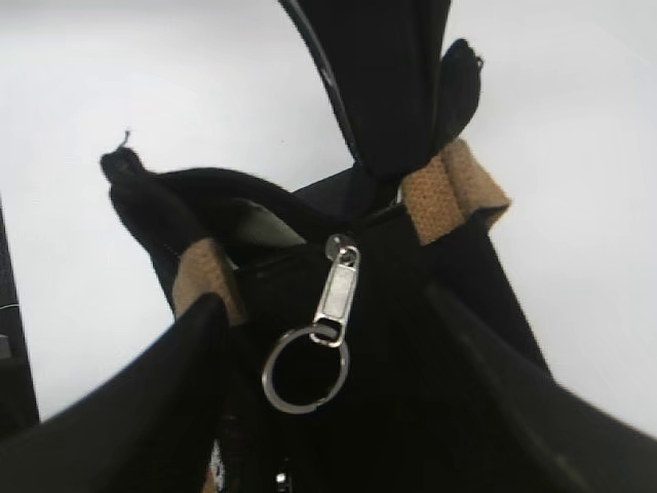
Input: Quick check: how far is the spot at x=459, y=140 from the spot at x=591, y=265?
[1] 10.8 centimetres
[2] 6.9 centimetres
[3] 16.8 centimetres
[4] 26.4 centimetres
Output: 4
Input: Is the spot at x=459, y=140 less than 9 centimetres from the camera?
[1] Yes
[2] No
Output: 2
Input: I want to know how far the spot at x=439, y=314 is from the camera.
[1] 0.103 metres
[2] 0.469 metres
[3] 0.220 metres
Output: 1
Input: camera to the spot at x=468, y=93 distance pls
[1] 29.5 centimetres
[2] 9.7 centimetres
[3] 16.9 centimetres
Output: 3
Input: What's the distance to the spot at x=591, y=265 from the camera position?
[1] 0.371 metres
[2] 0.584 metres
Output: 1
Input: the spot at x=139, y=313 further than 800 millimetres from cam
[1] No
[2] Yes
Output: 1
